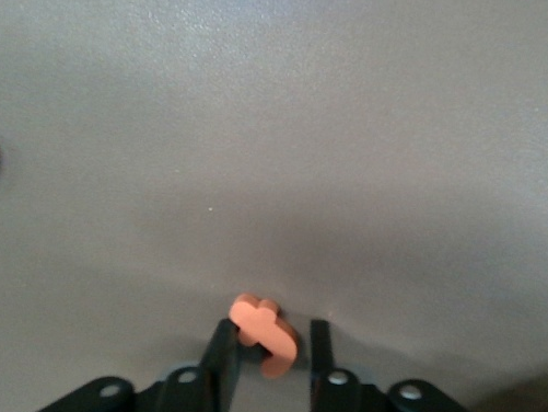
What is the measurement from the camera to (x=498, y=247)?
0.146 metres

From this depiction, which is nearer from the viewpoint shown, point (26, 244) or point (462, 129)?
point (462, 129)

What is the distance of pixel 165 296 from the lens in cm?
16.0

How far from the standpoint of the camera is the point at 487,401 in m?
0.155

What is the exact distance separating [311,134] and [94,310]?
4.07 inches

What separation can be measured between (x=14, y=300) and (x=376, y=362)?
137 mm

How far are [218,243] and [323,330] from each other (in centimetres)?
4.8

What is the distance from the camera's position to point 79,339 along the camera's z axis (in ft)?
0.543

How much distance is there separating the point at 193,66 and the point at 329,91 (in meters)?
0.047

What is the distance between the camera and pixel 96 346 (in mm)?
166

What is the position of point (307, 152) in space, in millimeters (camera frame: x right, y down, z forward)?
(12, -18, 146)

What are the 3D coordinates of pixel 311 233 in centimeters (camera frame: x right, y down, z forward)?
(1.3, 1.0, 15.1)

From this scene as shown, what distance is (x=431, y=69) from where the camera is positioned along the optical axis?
0.137 meters

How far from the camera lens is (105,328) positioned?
0.164 metres

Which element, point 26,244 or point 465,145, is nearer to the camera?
point 465,145

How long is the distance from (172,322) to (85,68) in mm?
95

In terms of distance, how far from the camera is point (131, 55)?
0.145 meters

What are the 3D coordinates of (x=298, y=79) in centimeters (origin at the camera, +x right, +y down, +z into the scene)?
(0.8, -4.3, 14.2)

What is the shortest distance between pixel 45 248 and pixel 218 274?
2.52 inches

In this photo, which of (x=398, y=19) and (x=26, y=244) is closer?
(x=398, y=19)

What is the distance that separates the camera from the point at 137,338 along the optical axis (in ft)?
0.537
